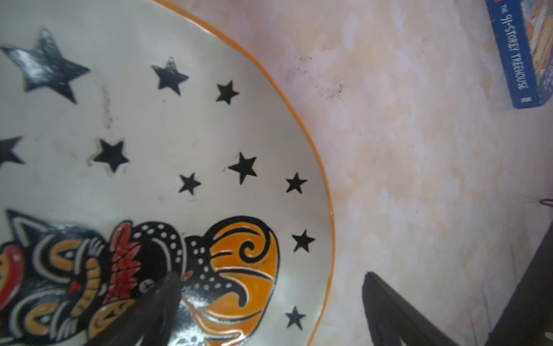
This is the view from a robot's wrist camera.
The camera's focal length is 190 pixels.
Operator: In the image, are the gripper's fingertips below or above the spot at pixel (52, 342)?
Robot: above
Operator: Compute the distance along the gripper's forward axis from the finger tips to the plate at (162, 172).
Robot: about 0.022 metres
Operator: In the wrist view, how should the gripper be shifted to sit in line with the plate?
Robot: left by 0.050 metres, up by 0.047 metres
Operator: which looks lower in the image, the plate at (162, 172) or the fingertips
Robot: the fingertips
